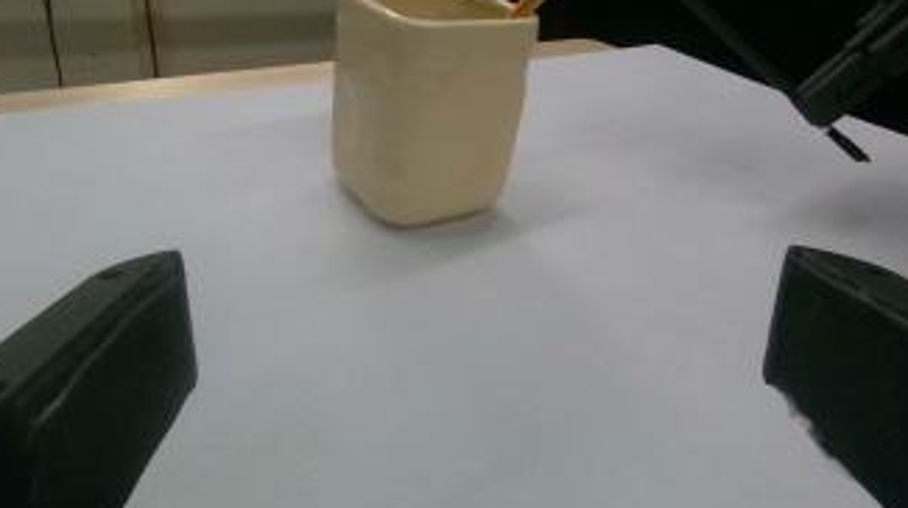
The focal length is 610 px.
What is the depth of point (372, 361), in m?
0.24
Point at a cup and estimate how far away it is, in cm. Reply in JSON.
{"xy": [434, 51], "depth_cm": 26.5}
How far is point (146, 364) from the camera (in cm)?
7.8
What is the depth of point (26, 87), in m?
1.26
